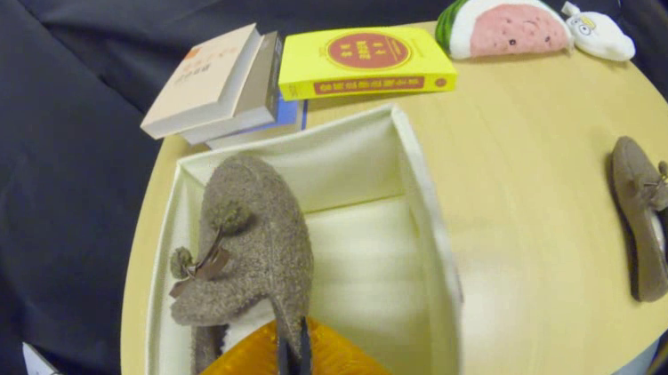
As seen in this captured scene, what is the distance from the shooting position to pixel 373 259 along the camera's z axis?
0.931 ft

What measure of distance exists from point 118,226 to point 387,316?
2.670 feet

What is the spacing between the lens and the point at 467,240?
0.270m

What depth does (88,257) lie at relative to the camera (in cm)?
56.1

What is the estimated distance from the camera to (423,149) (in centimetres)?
35.0

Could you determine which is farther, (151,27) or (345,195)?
(151,27)

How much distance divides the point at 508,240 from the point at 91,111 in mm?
999

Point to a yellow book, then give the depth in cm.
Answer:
(365, 63), 39.1 cm

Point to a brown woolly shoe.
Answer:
(253, 243)

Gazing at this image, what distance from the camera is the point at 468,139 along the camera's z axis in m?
0.342

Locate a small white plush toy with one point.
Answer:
(600, 34)

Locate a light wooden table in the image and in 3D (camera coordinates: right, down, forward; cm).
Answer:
[526,224], at (21.3, 4.4, 25.9)

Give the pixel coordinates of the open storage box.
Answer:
(428, 224)

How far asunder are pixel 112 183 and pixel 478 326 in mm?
929

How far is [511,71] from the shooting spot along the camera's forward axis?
0.392 metres

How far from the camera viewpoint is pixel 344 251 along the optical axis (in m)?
0.296

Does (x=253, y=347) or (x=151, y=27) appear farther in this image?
(x=151, y=27)

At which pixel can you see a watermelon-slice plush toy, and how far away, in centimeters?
(504, 27), 34.0 centimeters

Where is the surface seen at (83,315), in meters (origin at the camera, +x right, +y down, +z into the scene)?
(-0.698, 0.419, 0.486)

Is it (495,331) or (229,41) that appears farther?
(229,41)

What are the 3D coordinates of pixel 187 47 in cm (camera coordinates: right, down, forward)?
(-38.7, -44.6, 61.7)

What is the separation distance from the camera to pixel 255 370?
0.085 m

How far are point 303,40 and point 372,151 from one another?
1.182 ft
